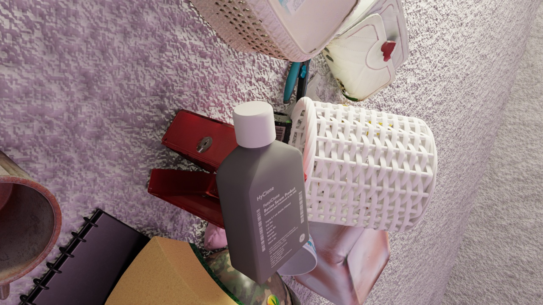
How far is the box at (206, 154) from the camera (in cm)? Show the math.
Edges: (213, 118), (184, 210)
Real size ≈ 12.2 cm
Size in the image = √((213 - 184)² + (210 - 118)²) = 96 px
Focal length ≈ 390 px
Distance = focal length · real size / size in the image = 390 · 12.2 / 96 = 49.6 cm
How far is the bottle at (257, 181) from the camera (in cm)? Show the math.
Edges: (246, 101), (265, 281)
Real size ≈ 17.8 cm
Size in the image = √((265 - 246)² + (281 - 101)²) = 181 px
Distance = focal length · real size / size in the image = 390 · 17.8 / 181 = 38.4 cm
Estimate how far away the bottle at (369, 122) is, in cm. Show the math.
Edges: (341, 105), (393, 127)
Real size ≈ 10.8 cm
Size in the image = √((393 - 341)² + (127 - 105)²) = 56 px
Distance = focal length · real size / size in the image = 390 · 10.8 / 56 = 75.2 cm
